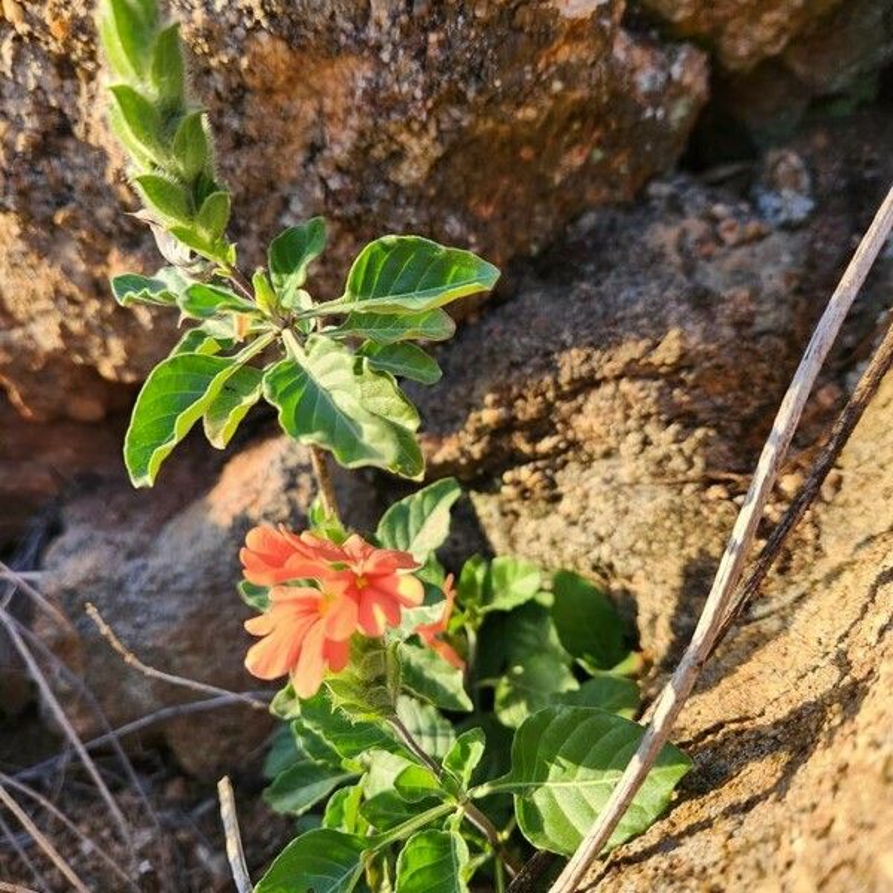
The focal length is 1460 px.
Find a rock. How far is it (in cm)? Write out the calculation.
Pixel: (177, 588)
Edges: (118, 725), (264, 439)
Apparent span = √((264 − 118)² + (725 − 439)²) = 321 px
True span ≈ 12.8 cm
Distance = focal length × true span ÷ apparent span = 1460 × 12.8 ÷ 321 = 58.2 cm
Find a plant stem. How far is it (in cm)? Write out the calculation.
Pixel: (465, 805)
Edges: (392, 716), (518, 869)
Apparent span = √((518 − 392)² + (869 − 716)²) = 198 px
True span ≈ 6.3 cm
Distance = focal length × true span ÷ apparent span = 1460 × 6.3 ÷ 198 = 46.5 cm
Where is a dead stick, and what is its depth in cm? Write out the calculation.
Pixel: (162, 673)
Edges: (84, 609), (265, 709)
Apparent span = √((265 − 84)² + (709 − 609)²) = 207 px
True span ≈ 7.5 cm
Distance = focal length × true span ÷ apparent span = 1460 × 7.5 ÷ 207 = 52.9 cm
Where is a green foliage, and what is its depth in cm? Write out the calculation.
Pixel: (581, 776)
Edges: (488, 786), (688, 770)
Apparent span = √((688 − 488)² + (786 − 770)²) = 201 px
True span ≈ 6.1 cm
Distance = focal length × true span ÷ apparent span = 1460 × 6.1 ÷ 201 = 44.3 cm
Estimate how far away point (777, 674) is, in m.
0.453
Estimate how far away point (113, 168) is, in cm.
51.9
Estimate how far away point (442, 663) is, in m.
0.506
